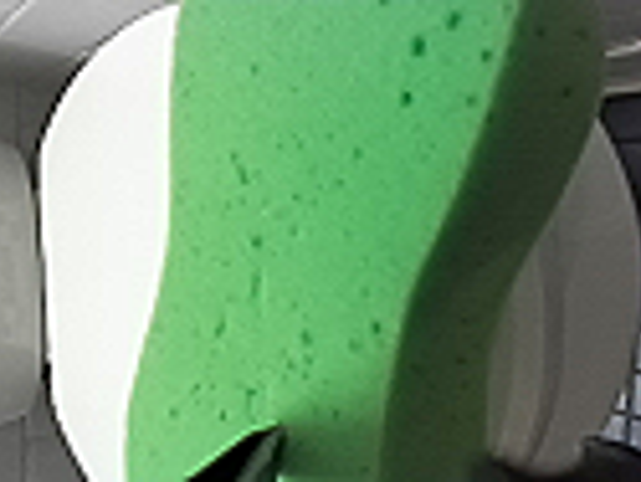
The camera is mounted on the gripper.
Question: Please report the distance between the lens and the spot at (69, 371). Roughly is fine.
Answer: Roughly 40 centimetres from the viewpoint.

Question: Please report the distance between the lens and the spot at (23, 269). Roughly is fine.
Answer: Roughly 53 centimetres from the viewpoint.

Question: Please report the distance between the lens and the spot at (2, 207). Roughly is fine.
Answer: Roughly 52 centimetres from the viewpoint.

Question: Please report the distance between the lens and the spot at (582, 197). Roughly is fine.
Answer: Roughly 16 centimetres from the viewpoint.

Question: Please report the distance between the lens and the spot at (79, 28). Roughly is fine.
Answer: Roughly 43 centimetres from the viewpoint.

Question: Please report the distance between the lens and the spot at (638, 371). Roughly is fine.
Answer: Roughly 48 centimetres from the viewpoint.

